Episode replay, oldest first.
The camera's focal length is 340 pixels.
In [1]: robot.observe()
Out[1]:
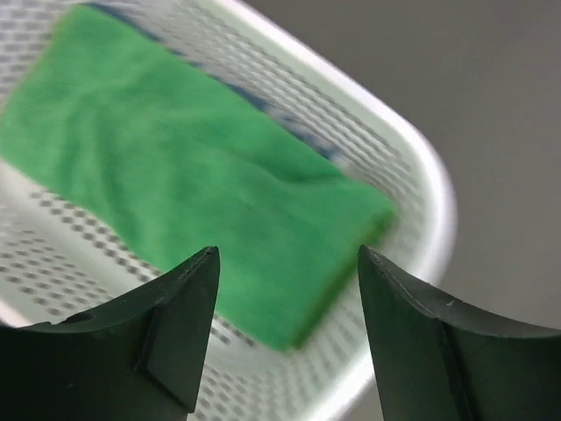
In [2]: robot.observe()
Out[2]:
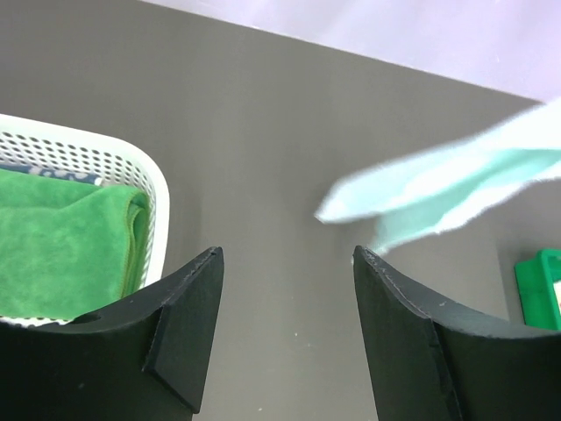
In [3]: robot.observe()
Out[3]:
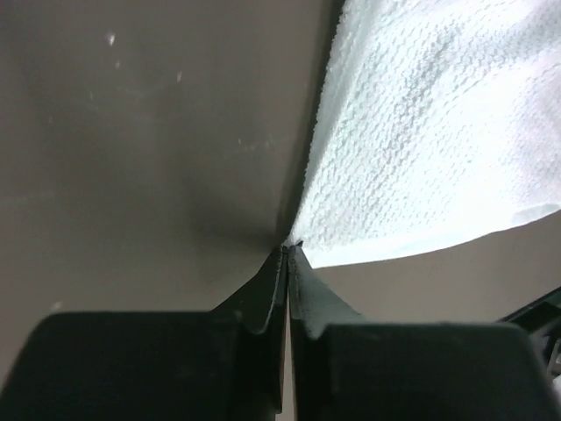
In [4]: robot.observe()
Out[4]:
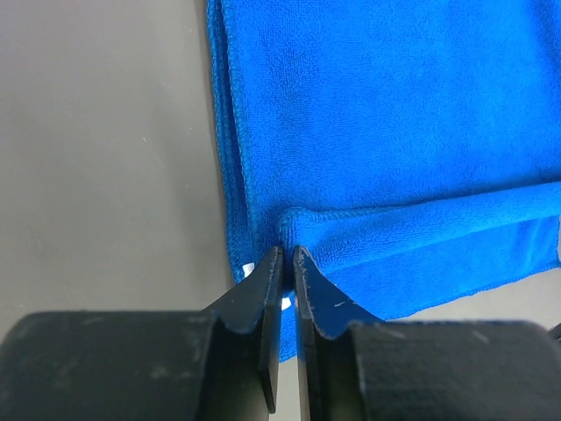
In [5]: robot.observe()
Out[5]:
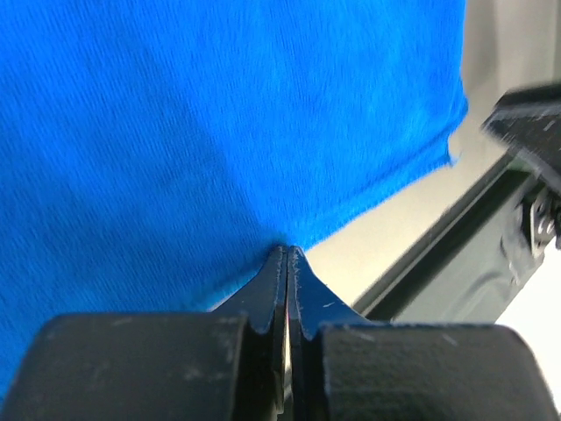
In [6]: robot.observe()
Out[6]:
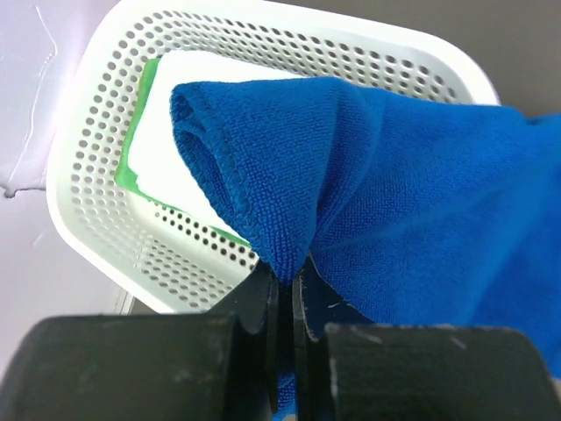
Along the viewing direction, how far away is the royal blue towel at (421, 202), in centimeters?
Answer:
15.8 centimetres
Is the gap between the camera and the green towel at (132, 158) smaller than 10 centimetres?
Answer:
no
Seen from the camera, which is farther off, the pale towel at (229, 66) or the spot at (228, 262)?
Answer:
the spot at (228, 262)
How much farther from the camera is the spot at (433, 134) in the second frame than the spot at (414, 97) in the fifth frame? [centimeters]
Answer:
44.4 centimetres
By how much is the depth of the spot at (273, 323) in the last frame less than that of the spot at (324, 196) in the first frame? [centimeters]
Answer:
17.2 centimetres
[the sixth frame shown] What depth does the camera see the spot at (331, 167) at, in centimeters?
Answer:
13.4 centimetres
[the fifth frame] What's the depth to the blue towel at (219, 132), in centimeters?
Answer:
11.7 centimetres
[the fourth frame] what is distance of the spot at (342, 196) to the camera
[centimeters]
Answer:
18.2 centimetres
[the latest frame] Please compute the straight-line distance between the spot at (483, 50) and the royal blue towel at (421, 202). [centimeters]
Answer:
18.5 centimetres
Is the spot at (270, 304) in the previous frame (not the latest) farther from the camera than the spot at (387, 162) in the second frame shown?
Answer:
no
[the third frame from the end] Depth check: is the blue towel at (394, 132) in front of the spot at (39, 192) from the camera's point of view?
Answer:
no
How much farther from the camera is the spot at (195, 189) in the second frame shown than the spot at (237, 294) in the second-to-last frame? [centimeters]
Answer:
35.9 centimetres
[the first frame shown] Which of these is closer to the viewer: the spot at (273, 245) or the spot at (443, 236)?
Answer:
the spot at (443, 236)
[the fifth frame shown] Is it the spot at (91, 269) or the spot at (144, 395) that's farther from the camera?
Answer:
the spot at (91, 269)
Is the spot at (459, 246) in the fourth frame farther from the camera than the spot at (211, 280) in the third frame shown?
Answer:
yes
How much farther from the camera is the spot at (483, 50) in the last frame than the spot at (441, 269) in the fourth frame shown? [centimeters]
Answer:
3.8 centimetres
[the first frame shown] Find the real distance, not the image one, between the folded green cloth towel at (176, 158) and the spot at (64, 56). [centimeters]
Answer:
11.8 centimetres
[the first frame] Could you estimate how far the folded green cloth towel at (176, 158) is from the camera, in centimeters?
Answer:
25.6 centimetres
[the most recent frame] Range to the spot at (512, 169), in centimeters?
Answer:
17.4 centimetres
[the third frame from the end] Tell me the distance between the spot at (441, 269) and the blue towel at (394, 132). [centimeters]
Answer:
9.9 centimetres
